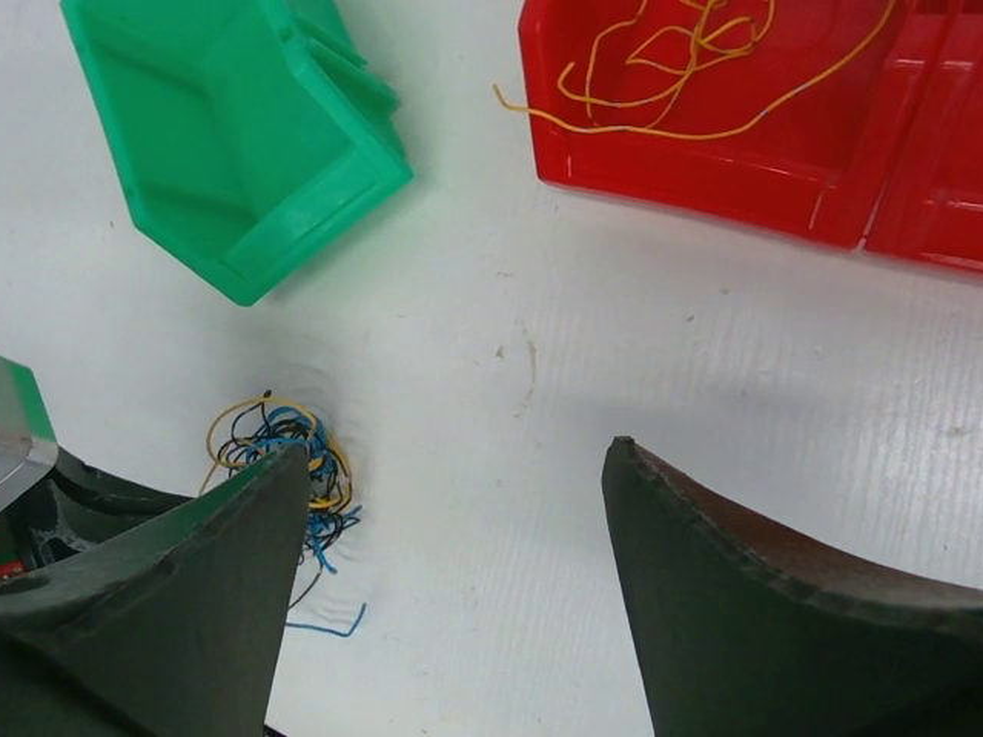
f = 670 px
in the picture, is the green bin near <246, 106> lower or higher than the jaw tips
higher
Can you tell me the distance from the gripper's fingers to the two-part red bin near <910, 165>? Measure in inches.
6.0
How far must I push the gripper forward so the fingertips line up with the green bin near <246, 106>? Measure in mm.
283
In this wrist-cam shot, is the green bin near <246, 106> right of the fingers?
no
